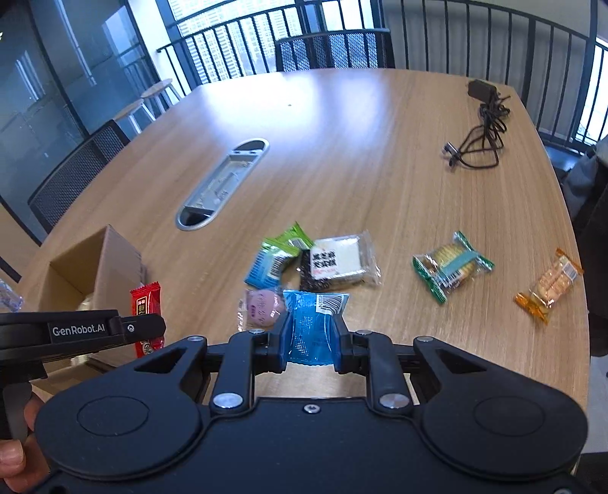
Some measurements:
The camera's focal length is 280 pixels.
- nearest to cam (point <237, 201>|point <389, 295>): Point <389, 295>.
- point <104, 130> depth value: 74.9 cm.
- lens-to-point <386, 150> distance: 45.1 cm.
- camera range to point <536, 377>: 19.9 cm.
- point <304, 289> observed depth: 30.6 cm.
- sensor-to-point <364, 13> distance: 114.7 cm.
